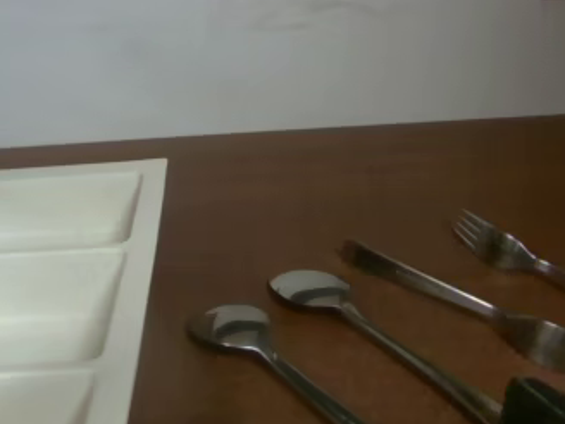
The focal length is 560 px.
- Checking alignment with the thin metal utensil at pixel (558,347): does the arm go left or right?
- Right
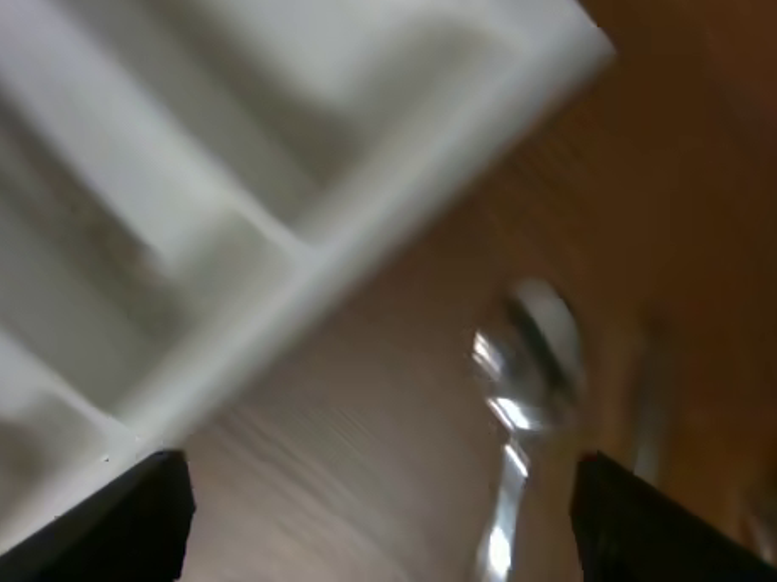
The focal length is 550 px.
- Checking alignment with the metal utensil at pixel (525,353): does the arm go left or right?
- Right
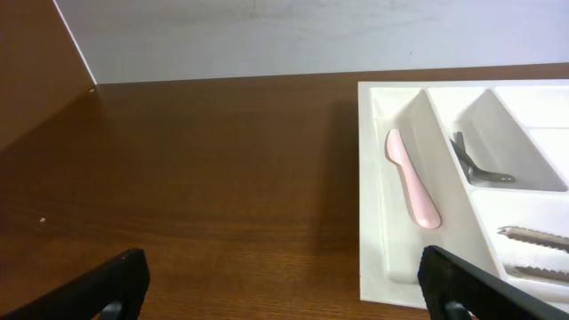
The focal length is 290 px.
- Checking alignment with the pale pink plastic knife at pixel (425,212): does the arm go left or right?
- Right
